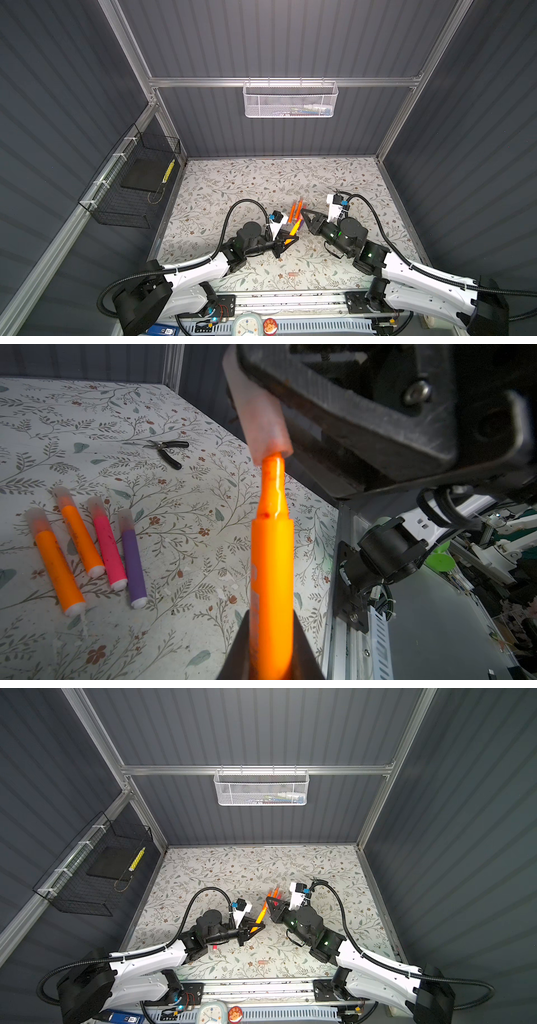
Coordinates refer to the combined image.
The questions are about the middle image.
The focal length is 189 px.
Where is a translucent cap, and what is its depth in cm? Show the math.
Location: (259, 417)
Edges: (235, 408), (273, 396)
Span in the image = √((273 − 235)² + (408 − 396)²) = 40 px
Real span ≈ 1.4 cm
Distance = focal length × real span / span in the image = 189 × 1.4 / 40 = 6.6 cm
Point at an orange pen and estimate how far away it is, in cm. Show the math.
Location: (272, 561)
Edges: (251, 565), (294, 566)
Span in the image = √((294 − 251)² + (566 − 565)²) = 43 px
Real span ≈ 1.4 cm
Distance = focal length × real span / span in the image = 189 × 1.4 / 43 = 6.2 cm
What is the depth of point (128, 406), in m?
0.458
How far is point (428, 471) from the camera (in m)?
0.069
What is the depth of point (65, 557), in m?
0.212
